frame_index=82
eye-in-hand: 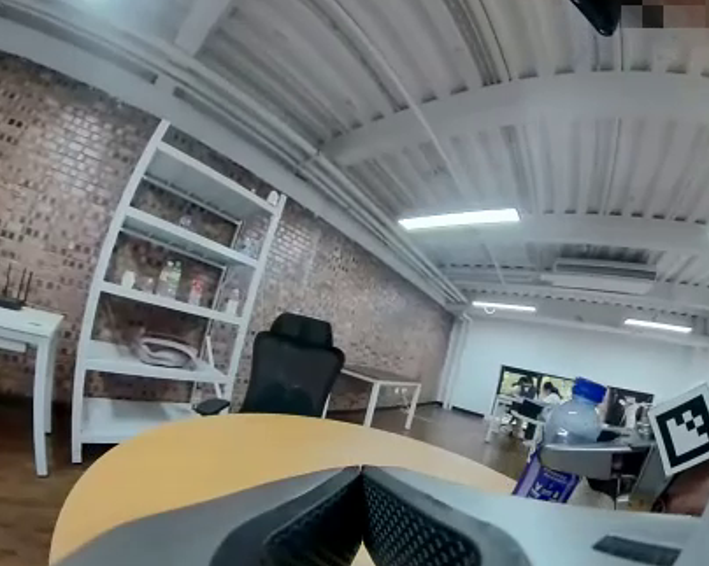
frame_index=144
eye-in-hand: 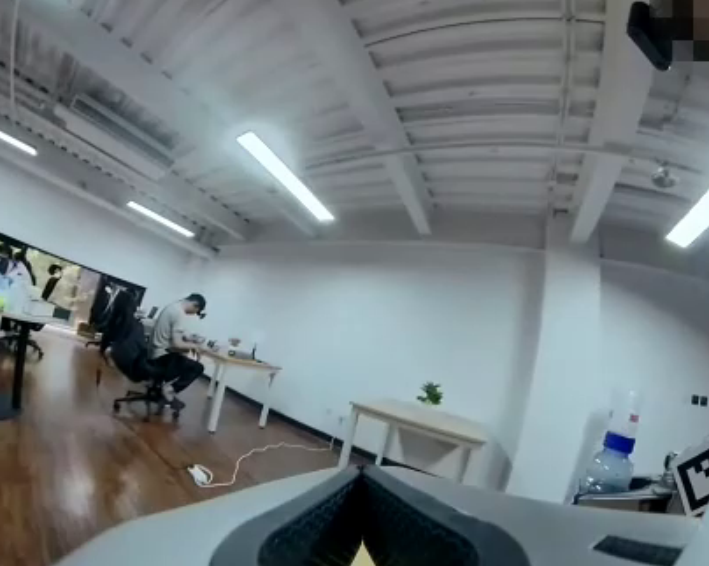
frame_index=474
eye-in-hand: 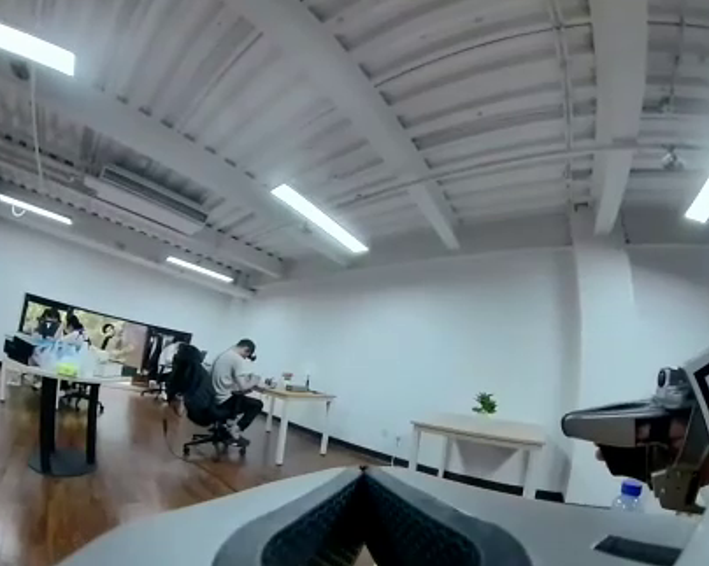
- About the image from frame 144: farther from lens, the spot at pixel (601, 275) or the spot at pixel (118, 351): The spot at pixel (601, 275).
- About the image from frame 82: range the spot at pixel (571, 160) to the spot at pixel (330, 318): 2.8 meters.
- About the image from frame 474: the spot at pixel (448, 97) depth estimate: 1.6 meters.
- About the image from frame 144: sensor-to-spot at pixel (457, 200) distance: 2.7 meters.
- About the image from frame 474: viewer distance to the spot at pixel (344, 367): 3.4 meters.
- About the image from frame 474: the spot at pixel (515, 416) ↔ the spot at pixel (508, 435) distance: 1.0 meters.
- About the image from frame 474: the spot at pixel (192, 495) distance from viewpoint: 1.3 meters.
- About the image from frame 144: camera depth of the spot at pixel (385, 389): 2.6 meters.
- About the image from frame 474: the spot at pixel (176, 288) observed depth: 4.7 meters.
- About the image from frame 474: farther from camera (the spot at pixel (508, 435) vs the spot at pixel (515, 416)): The spot at pixel (515, 416).
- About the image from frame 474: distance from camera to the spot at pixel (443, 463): 2.3 meters.
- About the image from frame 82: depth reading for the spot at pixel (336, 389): 3.2 meters.
